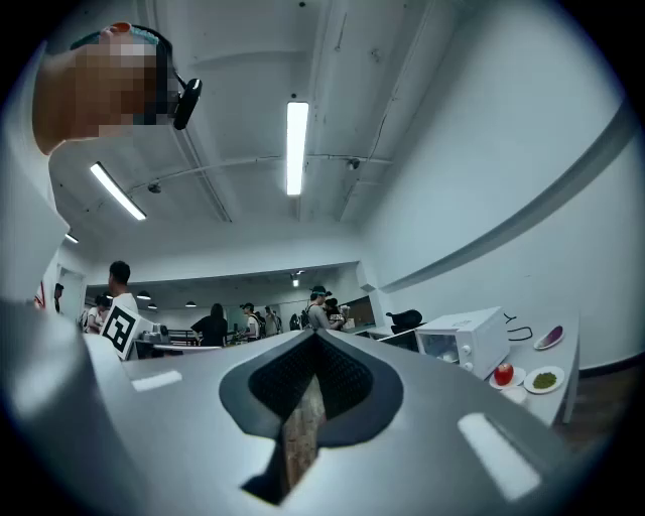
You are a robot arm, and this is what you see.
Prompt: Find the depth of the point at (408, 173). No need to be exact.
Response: 1.73 meters

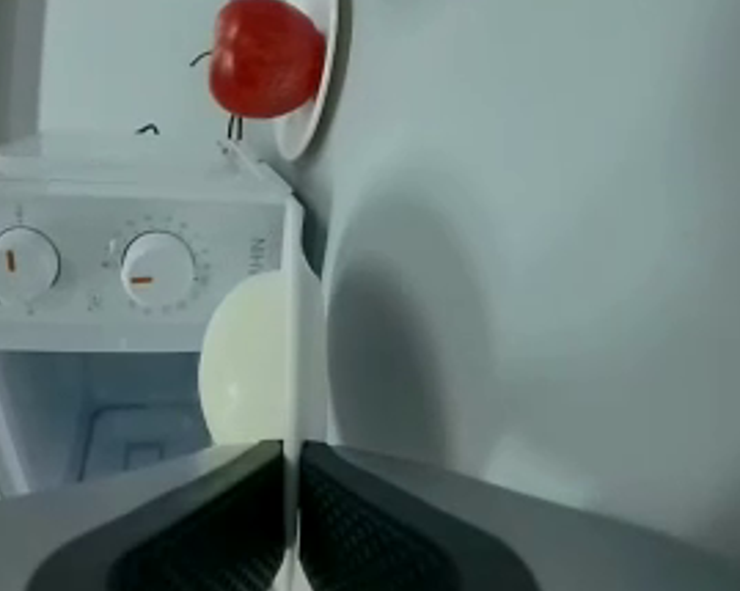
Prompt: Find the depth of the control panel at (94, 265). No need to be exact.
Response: 0.20 meters

